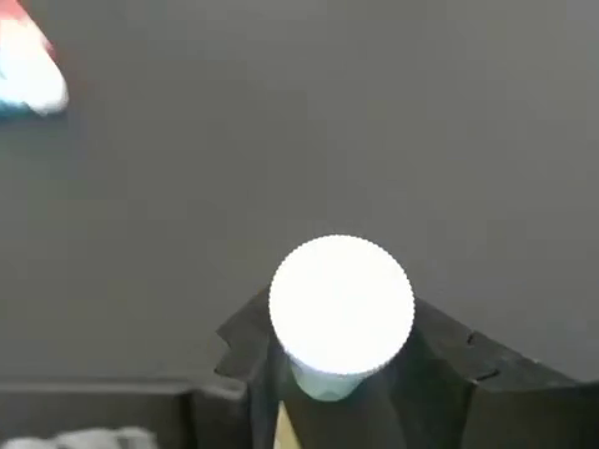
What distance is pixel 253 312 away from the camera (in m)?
0.083

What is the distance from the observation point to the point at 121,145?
18.9 centimetres

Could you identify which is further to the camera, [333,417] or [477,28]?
[477,28]

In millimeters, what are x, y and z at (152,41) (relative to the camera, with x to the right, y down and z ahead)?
(-80, -99, 217)

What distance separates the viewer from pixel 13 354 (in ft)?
0.503

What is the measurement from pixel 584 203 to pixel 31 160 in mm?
240

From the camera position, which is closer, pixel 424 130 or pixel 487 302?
pixel 487 302

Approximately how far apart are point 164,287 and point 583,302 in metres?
0.147

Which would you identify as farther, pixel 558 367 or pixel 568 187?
pixel 568 187

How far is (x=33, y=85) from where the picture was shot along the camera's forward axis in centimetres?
19.3

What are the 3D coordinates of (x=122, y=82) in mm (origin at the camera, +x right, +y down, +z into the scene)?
(-92, -74, 207)

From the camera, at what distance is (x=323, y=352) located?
71 mm

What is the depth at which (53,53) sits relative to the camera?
0.225 meters

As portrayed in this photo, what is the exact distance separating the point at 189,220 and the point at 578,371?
0.146 metres

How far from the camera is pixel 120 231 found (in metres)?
0.169

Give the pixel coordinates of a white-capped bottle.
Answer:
[340,309]

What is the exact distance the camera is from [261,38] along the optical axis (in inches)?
8.07

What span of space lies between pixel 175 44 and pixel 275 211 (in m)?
0.118
